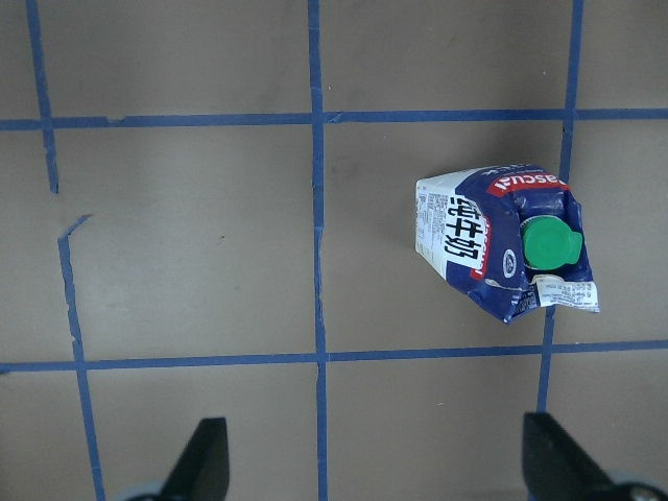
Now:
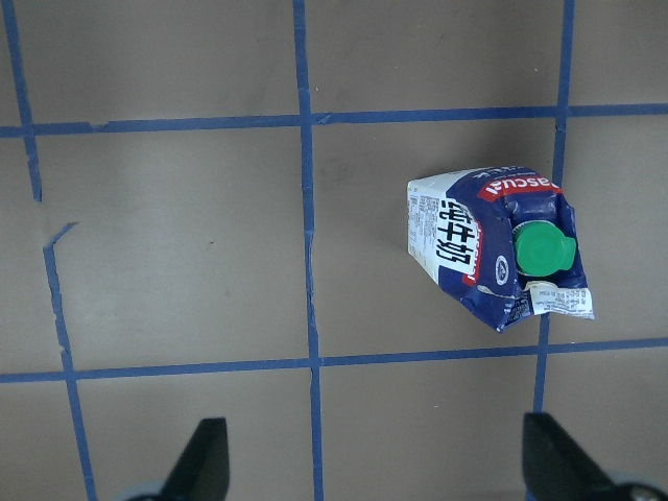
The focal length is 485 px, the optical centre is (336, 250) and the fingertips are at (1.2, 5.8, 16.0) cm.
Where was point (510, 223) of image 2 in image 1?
[519, 218]
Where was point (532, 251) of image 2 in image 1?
[539, 245]
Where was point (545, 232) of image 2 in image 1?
[552, 227]
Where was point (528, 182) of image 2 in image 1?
[536, 178]
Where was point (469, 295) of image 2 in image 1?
[476, 289]
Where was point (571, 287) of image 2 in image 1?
[577, 281]
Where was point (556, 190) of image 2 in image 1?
[564, 187]
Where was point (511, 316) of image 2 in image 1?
[518, 308]
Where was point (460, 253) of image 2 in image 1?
[468, 248]
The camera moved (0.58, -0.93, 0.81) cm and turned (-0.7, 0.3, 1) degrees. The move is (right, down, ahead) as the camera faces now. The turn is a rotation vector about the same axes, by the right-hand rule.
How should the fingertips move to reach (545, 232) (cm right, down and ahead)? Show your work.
Same point in image 1: (552, 227)
Lens distortion: small
Without the rotation = (552, 227) rotated by (0.7, -0.3, -1) degrees = (549, 217)
Parallax in y = 217 − 232 = -15 px
Pixels from centre = 217 − 250 = -33 px
Depth = (focal length × move down − pixels from centre × move ahead) ÷ parallax = (485 × (-0.93) − (-33) × 0.81) ÷ (-15) = (-451.05 − (-26.73)) ÷ (-15) = -424.32 ÷ (-15) = 28.3 cm
Right of the camera = (x − centre x) × depth ÷ focal length = (545 − 336) × 28.3 ÷ 485 = 12.2 cm
Down from the camera = (y − centre y) × depth ÷ focal length = (232 − 250) × 28.3 ÷ 485 = -1.1 cm
From the fingertips = (right, down, depth) − fingertips = (12.2, -1.1, 28.3) − (1.2, 5.8, 16.0) = (11.0, -6.9, 12.3) cm
If I closed now, would that point be between the fingertips? no
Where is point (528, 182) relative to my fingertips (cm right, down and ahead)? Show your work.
Same point in image 1: (536, 178)
Lens distortion: small
Without the rotation = (536, 178) rotated by (0.7, -0.3, -1) degrees = (532, 169)
Parallax in y = 169 − 182 = -13 px
Pixels from centre = 169 − 250 = -81 px
Depth = (focal length × move down − pixels from centre × move ahead) ÷ parallax = (485 × (-0.93) − (-81) × 0.81) ÷ (-13) = (-451.05 − (-65.61)) ÷ (-13) = -385.44 ÷ (-13) = 29.6 cm
Right of the camera = (x − centre x) × depth ÷ focal length = (528 − 336) × 29.6 ÷ 485 = 11.7 cm
Down from the camera = (y − centre y) × depth ÷ focal length = (182 − 250) × 29.6 ÷ 485 = -4.2 cm
From the fingertips = (right, down, depth) − fingertips = (11.7, -4.2, 29.6) − (1.2, 5.8, 16.0) = (10.5, -10.0, 13.6) cm
If I closed now, would that point be between the fingertips? no
